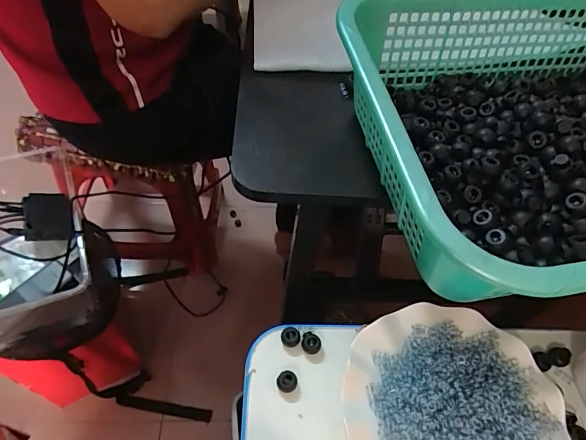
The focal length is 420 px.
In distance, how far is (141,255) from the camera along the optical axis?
3.417ft

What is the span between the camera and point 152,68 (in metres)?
0.65

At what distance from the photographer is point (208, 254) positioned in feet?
3.42

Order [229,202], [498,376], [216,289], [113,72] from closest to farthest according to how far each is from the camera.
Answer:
[498,376], [113,72], [216,289], [229,202]

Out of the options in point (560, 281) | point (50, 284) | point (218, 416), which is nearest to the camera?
point (560, 281)

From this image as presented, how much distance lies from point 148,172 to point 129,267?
402mm

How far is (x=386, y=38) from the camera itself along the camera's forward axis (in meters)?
0.40

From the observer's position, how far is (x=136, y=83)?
63.8cm

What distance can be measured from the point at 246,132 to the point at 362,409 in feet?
0.86

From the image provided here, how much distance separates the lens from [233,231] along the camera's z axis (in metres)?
1.26

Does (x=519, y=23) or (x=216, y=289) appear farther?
(x=216, y=289)

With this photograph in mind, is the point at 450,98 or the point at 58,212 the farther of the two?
the point at 58,212

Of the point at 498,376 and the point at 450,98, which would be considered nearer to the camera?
the point at 498,376

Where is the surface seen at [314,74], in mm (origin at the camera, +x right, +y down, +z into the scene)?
(23, -161, 461)

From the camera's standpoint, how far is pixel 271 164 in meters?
0.38

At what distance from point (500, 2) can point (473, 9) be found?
0.03 meters

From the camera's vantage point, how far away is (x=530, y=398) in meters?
0.35

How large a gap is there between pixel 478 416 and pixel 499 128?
0.24 meters

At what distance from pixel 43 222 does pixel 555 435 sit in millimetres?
812

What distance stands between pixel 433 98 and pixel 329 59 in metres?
0.12

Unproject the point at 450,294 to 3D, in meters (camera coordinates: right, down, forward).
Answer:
(0.117, 0.055, 0.309)

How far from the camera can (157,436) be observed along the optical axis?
0.92 m

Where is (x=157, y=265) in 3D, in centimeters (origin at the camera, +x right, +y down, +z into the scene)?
(-36.1, 12.1, 111.7)
